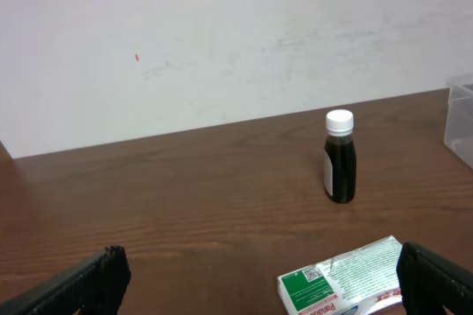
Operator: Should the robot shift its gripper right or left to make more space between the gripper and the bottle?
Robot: left
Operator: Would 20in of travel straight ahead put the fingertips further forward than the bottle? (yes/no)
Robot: yes
